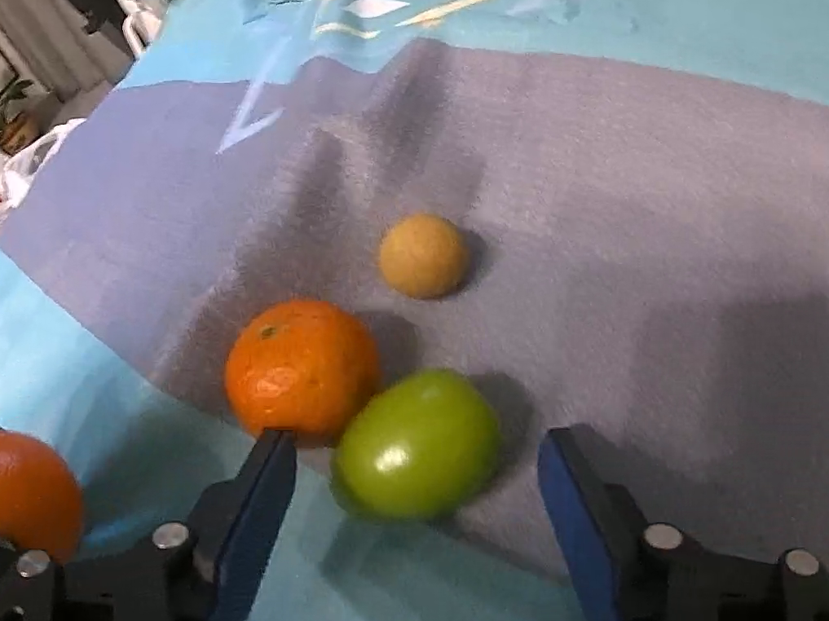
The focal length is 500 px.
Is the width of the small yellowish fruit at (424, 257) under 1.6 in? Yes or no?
Yes
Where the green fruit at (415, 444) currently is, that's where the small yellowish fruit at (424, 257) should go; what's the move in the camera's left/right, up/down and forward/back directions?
Left: 0.1 in, down: 1.7 in, back: 1.5 in
